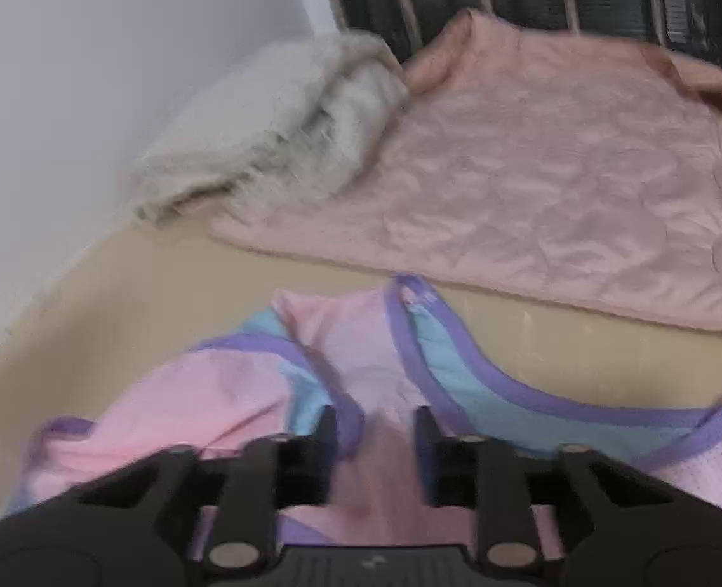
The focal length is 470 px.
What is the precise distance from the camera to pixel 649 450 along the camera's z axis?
0.154 m

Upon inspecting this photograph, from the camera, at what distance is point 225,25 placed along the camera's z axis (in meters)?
0.685

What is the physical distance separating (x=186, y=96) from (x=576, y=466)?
73.4 centimetres

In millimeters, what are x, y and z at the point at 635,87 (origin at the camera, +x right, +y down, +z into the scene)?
(337, -257, 473)

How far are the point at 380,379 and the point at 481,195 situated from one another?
187 millimetres

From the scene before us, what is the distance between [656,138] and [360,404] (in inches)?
14.61

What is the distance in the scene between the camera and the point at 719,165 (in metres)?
0.298

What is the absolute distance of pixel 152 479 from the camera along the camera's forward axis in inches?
3.04

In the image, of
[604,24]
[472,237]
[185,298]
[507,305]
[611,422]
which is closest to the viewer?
[611,422]

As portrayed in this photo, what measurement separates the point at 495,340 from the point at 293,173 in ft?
0.881

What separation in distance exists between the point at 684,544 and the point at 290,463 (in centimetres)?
7.6

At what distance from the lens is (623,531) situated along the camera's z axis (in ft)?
0.181

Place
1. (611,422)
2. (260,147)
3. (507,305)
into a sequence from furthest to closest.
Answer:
(260,147) > (507,305) > (611,422)

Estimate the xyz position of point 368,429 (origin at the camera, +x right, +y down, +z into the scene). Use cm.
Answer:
(0.3, 5.5, 18.7)

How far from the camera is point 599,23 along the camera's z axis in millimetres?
558

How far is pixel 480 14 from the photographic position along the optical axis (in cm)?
59.1

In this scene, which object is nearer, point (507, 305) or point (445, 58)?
point (507, 305)

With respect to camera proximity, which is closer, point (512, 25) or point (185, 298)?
point (185, 298)

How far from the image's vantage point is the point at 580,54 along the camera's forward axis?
569 millimetres

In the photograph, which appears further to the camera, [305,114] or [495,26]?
[495,26]

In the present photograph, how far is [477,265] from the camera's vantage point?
0.917 feet

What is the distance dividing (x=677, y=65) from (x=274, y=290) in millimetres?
551

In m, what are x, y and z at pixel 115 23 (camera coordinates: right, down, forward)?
(-0.346, -0.380, 0.520)
